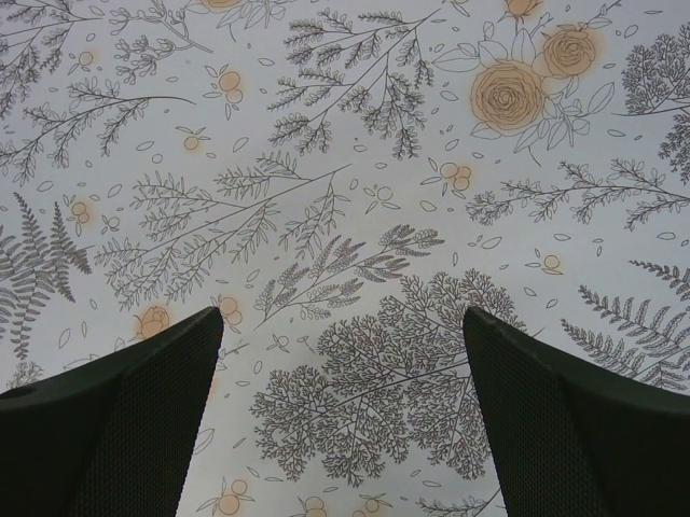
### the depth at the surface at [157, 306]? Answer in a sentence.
Its depth is about 23.8 cm.

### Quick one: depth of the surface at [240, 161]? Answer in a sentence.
It's about 24.0 cm away.

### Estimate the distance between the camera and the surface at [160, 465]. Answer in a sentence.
It's about 10.0 cm away.

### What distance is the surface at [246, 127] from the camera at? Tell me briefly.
Estimated at 24.2 cm.

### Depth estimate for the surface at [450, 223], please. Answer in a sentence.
The surface at [450, 223] sits about 22.6 cm away.

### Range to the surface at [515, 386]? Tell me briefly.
Close to 10.4 cm.

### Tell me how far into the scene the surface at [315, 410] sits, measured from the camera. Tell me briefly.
Approximately 22.5 cm.

